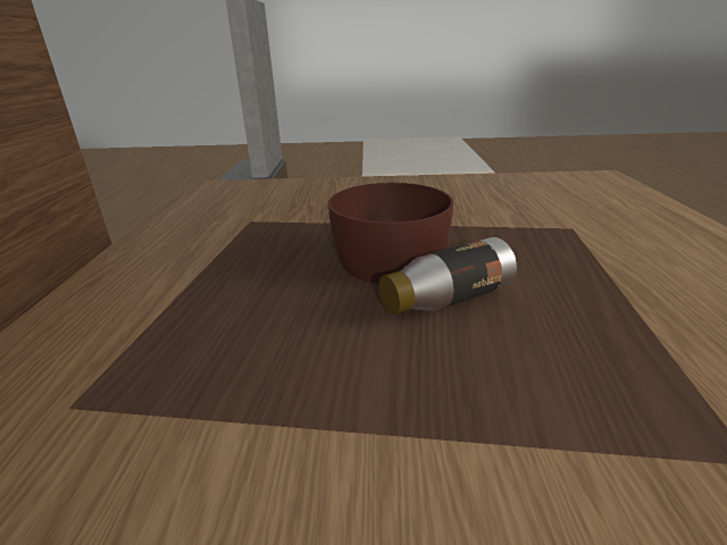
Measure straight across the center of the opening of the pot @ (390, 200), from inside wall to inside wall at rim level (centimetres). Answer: 10.7 cm
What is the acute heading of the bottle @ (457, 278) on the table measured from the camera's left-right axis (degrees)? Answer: 28 deg
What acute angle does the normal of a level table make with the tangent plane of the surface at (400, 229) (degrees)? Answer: 1 deg
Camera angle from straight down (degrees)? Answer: 62 deg
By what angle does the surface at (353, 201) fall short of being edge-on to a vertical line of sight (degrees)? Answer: 3 deg
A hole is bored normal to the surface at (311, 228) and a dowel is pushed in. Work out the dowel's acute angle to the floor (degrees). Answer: 90 deg
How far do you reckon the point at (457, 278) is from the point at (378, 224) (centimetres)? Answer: 7.5 cm
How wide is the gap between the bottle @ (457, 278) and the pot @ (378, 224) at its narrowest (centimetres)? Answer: 1.1 cm
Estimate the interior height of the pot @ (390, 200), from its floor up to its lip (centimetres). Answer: 5.9 cm
